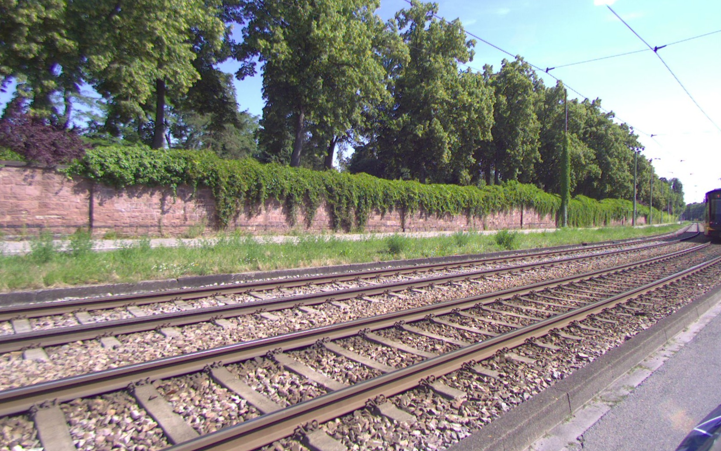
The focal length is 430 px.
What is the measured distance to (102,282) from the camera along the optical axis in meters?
7.04

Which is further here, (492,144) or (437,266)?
(492,144)

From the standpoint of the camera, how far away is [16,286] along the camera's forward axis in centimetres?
629

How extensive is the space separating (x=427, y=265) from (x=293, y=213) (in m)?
8.90

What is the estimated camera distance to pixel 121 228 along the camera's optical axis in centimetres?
1386

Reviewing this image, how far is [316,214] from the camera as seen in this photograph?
64.5 feet

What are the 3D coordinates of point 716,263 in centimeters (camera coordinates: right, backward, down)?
(1169, -1428, 119)

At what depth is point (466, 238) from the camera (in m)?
17.9

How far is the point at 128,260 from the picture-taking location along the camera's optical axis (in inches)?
327

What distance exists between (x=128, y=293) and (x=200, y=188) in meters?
9.50

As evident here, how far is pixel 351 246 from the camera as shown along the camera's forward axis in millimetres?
12505

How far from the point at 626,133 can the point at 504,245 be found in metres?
61.7

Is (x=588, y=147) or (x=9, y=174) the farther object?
(x=588, y=147)

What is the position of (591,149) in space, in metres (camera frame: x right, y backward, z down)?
(26.27, -49.20, -8.33)

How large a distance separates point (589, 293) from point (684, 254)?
13867 millimetres

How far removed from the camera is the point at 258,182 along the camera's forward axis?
17091 millimetres

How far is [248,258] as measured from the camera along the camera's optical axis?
925 centimetres

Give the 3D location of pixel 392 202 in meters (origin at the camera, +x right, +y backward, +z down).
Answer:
(1.68, -23.16, -1.17)

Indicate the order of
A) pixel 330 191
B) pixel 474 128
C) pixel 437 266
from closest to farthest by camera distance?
pixel 437 266
pixel 330 191
pixel 474 128

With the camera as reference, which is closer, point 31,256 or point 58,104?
point 31,256

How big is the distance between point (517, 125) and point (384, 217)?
23108 mm

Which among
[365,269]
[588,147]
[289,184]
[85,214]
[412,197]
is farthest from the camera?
[588,147]

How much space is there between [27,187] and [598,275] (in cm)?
1557
